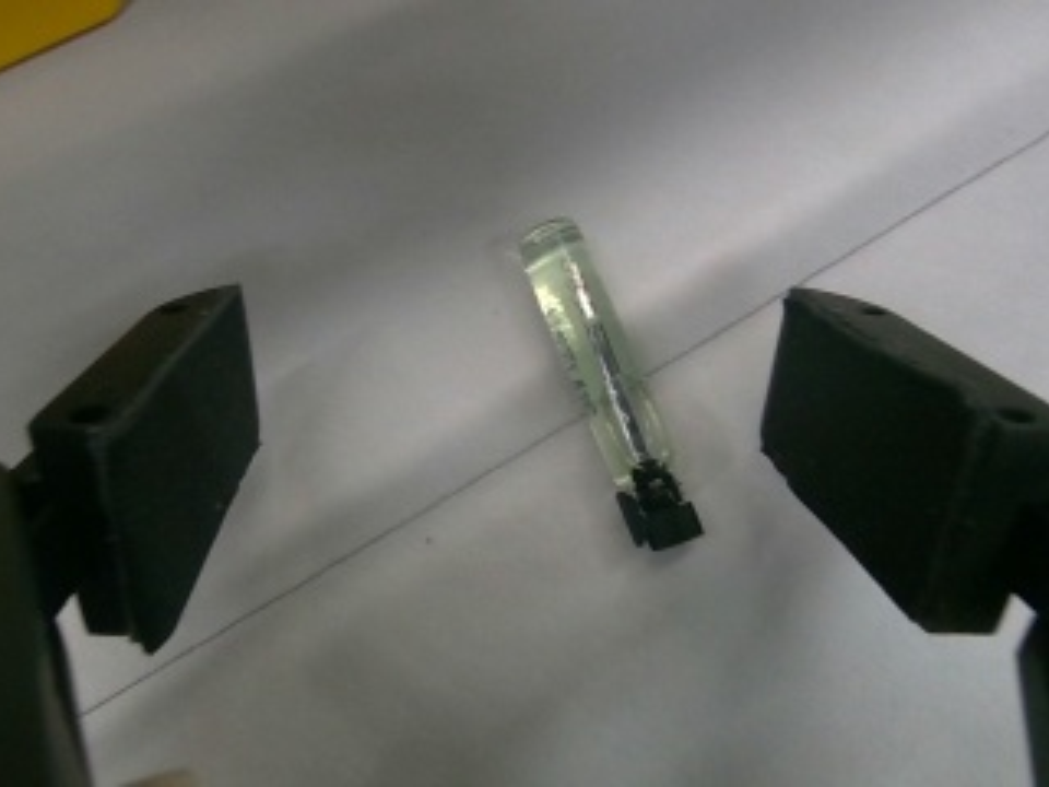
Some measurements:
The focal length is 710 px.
wondering how long the black cap seen at column 660, row 513 is
Answer in inches.
Answer: roughly 0.5 in
Say the depth of the black cap seen at column 660, row 513. Answer in inches.
Answer: roughly 4.0 in
